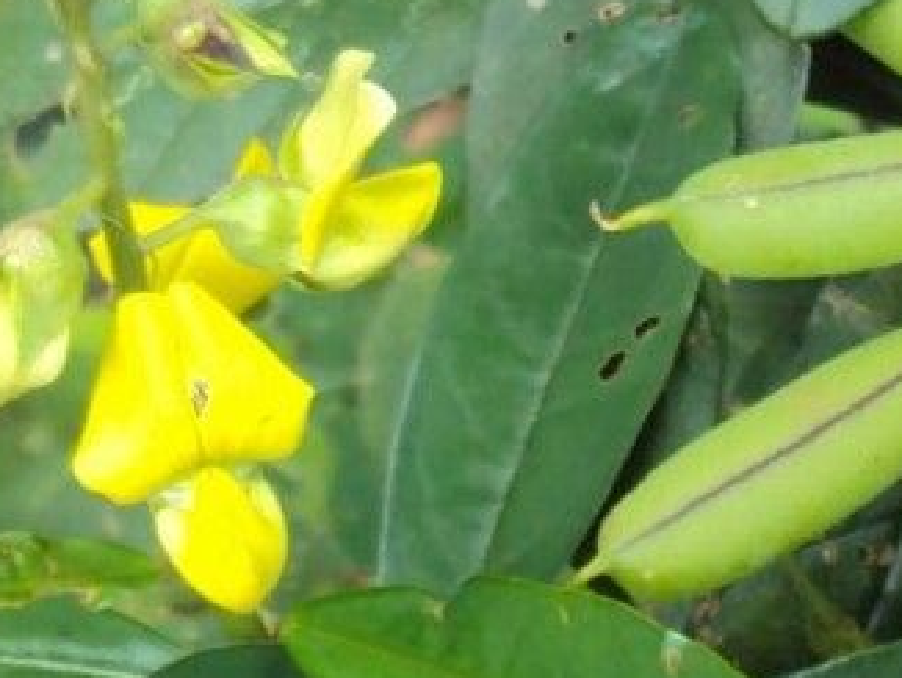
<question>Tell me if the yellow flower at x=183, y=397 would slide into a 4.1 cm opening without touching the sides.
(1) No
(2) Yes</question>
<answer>2</answer>
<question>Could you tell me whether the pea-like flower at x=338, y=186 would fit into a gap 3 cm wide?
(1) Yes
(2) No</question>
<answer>1</answer>
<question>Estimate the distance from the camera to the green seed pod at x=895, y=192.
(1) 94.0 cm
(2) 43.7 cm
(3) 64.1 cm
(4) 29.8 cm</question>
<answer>4</answer>
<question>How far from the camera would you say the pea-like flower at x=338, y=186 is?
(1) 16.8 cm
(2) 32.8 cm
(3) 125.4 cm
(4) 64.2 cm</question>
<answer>2</answer>
